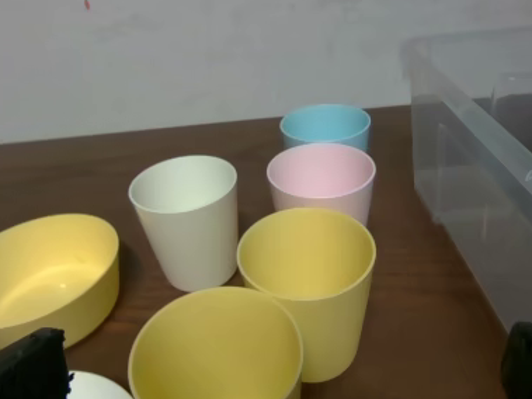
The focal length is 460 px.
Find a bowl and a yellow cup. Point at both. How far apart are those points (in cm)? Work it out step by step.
Bowl: at (34, 280), depth ≈ 36.8 cm
Yellow cup: at (308, 247), depth ≈ 29.3 cm
Difference in the image plane ≈ 22.0 cm
Depth difference = 36.8 − 29.3 = 7.5 cm
Distance = √(difference in the image plane² + depth difference²) = √(22.0² + 7.5²) = 23.2 cm
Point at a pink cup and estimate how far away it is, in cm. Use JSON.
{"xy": [320, 173], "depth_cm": 35.6}
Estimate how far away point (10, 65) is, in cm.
56.8
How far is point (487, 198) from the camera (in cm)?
26.9
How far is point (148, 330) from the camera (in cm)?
21.3
